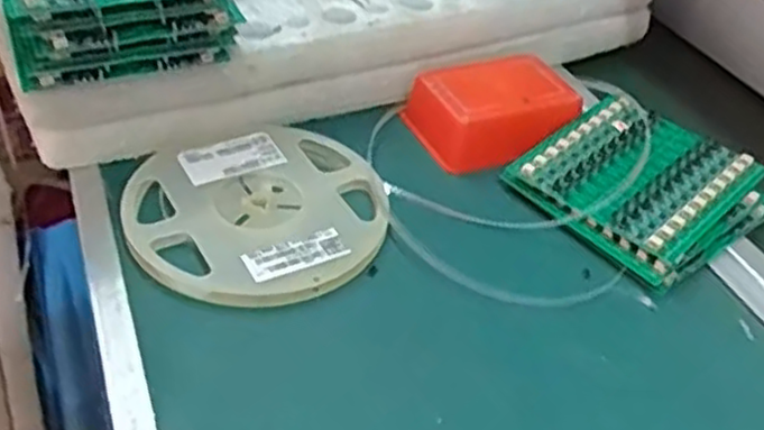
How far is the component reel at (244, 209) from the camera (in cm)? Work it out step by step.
Opposite edges: (120, 216), (388, 216)
Real span ≈ 18.3 cm
Span in pixels = 388 − 120 = 268 px
Focal length ≈ 810 px
Depth = focal length × real span ÷ span in pixels = 810 × 18.3 ÷ 268 = 55.3 cm
